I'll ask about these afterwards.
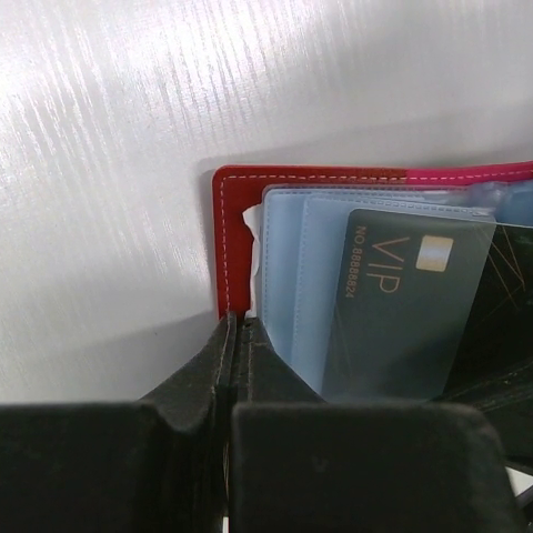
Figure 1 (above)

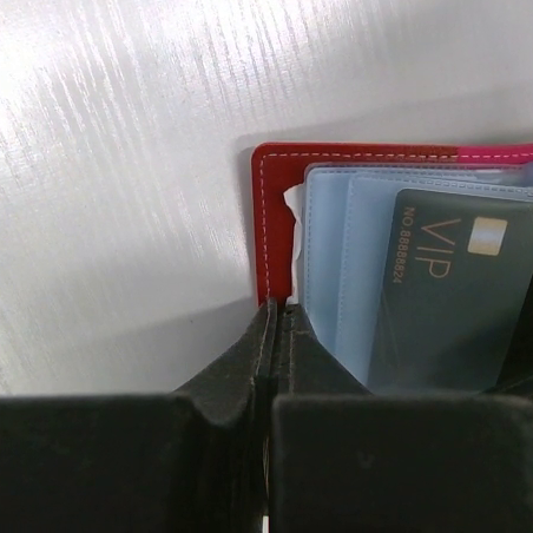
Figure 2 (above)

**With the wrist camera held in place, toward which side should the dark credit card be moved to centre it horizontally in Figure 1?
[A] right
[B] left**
B

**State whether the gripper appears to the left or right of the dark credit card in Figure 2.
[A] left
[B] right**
A

